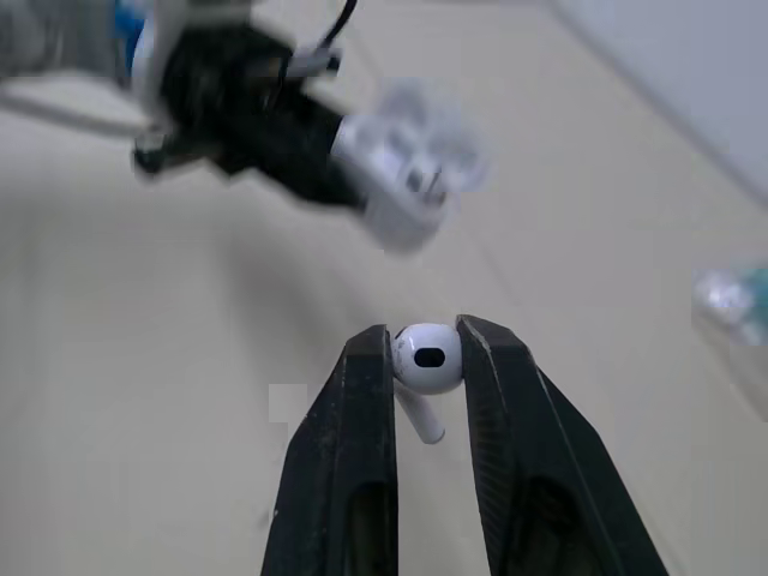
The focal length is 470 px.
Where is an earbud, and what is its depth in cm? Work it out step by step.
Location: (427, 348)
Edge pixels: (427, 324), (427, 394)
Span in the image = 394 - 324 = 70 px
Actual span ≈ 1.4 cm
Depth = focal length × actual span / span in the image = 470 × 1.4 / 70 = 9.4 cm
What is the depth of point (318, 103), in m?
0.207
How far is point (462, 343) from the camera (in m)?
0.095
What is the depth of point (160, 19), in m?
0.183
